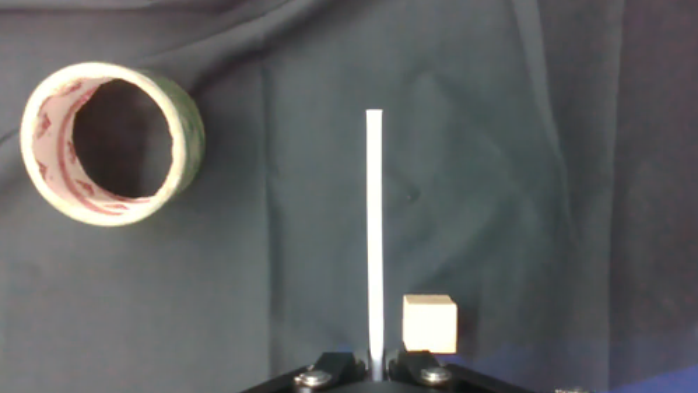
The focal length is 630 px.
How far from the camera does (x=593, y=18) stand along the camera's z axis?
41.0 centimetres

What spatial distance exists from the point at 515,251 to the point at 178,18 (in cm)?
26.2

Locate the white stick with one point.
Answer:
(374, 231)

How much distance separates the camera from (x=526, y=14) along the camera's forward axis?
40.9 centimetres

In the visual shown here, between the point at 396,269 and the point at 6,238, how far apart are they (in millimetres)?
245

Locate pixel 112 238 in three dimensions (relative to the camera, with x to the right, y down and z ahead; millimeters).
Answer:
(-149, 26, 411)

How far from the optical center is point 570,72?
1.347 ft

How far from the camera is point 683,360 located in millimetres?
417

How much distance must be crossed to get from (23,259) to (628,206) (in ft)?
1.28

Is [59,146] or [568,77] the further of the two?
[568,77]

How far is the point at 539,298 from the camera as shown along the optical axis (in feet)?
1.36

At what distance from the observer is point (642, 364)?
41.7 centimetres

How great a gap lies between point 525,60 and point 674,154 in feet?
0.39

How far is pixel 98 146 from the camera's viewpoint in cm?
40.8

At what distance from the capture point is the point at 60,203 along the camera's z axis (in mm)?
350

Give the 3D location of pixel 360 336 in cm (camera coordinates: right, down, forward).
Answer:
(0.7, 9.1, 41.3)

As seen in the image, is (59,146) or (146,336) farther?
(146,336)
